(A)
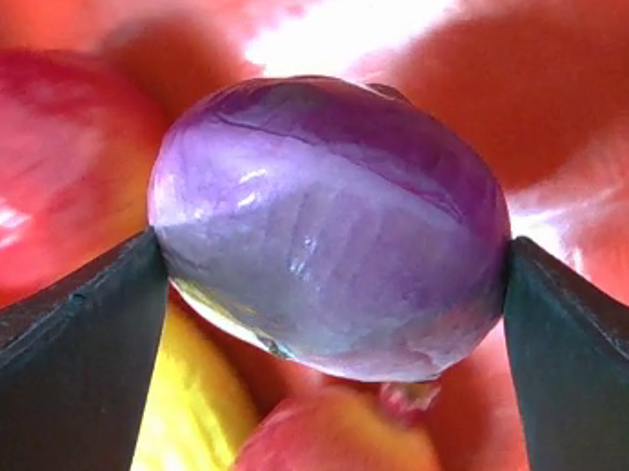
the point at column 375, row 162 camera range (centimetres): 12.2
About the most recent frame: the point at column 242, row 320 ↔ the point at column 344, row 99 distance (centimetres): 4.6
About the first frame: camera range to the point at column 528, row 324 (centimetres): 12.3
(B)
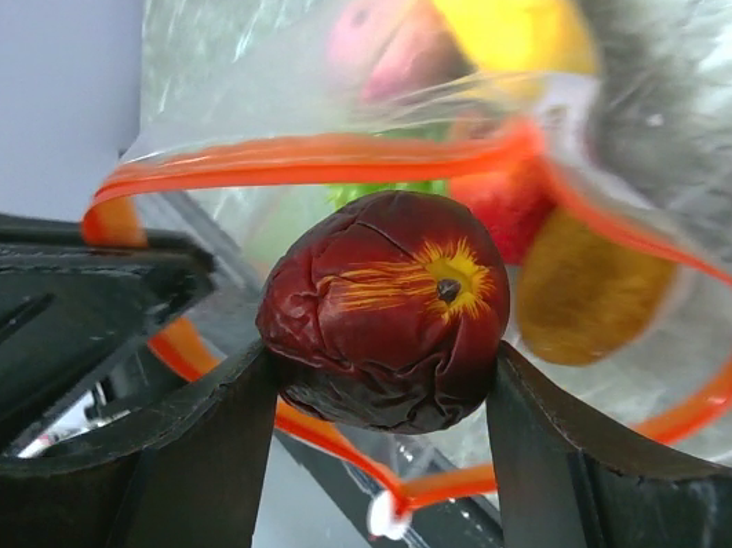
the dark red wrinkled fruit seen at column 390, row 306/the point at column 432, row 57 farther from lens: point at column 432, row 57
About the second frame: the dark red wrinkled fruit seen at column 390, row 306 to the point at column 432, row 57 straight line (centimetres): 17.8
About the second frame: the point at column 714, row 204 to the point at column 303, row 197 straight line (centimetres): 29.0
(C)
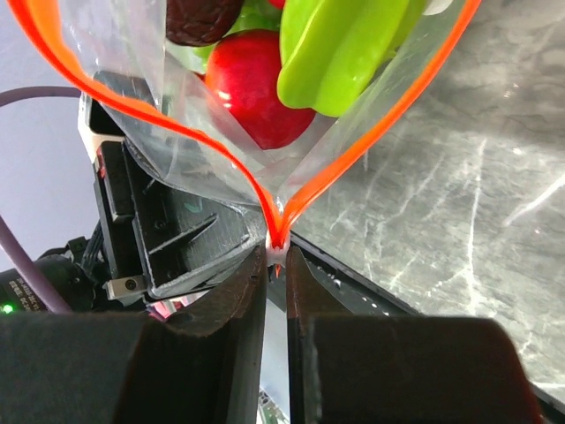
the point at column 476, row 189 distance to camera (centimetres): 19.3
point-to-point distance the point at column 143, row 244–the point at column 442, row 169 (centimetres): 17.7
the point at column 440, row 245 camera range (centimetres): 22.8
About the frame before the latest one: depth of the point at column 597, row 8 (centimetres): 23.8
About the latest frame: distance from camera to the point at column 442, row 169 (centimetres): 20.4
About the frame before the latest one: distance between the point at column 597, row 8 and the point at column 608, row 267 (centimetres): 13.5
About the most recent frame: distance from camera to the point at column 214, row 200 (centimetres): 17.2
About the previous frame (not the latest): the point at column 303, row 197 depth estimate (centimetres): 43.0
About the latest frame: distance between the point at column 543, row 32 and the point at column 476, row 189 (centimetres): 8.0
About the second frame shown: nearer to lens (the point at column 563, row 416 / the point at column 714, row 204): point at column 563, row 416
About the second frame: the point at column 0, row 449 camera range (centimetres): 13.7
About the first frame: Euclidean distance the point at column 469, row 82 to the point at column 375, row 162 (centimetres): 8.7
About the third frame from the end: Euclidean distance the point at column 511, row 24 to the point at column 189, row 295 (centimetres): 11.1
